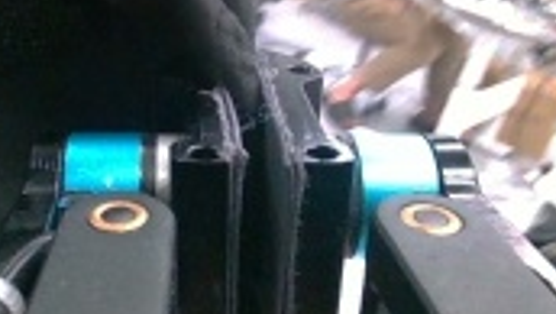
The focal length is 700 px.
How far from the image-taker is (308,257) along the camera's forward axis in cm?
9.2

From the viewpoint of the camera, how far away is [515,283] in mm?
69

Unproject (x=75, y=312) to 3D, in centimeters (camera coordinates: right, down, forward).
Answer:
(-1.8, 1.3, 6.0)

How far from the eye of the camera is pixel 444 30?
313.7cm

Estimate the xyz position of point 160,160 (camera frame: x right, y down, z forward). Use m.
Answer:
(-0.016, 0.000, 0.091)

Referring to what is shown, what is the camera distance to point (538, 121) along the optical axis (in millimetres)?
3505

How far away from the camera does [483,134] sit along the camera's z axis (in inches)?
139.85

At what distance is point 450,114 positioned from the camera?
3.233 meters

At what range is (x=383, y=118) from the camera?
3410 mm

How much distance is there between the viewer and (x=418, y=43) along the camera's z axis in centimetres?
322.2

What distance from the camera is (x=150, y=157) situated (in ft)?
0.297
